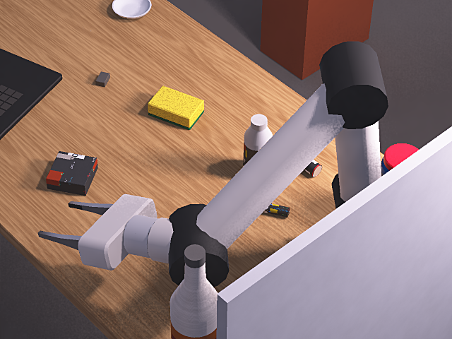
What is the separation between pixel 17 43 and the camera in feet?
8.008

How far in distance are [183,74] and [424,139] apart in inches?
47.39

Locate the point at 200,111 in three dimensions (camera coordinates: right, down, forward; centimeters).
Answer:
(-4.9, -11.3, 228.4)

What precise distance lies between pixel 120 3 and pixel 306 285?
1070 mm

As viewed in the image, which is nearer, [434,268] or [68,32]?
[434,268]

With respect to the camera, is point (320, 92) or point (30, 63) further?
point (30, 63)

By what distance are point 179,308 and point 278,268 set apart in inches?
8.55

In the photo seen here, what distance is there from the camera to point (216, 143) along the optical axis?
2.242 m

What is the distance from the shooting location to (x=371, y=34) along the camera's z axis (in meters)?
3.709

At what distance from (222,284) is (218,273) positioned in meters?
0.226

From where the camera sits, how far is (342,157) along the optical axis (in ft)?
6.058

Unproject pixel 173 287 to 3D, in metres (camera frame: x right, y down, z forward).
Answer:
(-0.090, 0.202, 1.995)

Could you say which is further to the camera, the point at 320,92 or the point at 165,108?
the point at 165,108

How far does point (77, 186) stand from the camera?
2.128 m

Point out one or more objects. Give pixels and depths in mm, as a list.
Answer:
- bottle (194,300): 1700 mm
- bowl (131,8): 2522 mm

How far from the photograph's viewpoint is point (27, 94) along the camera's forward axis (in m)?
2.314

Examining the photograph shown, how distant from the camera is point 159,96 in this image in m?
2.285

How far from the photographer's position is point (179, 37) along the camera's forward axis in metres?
2.462
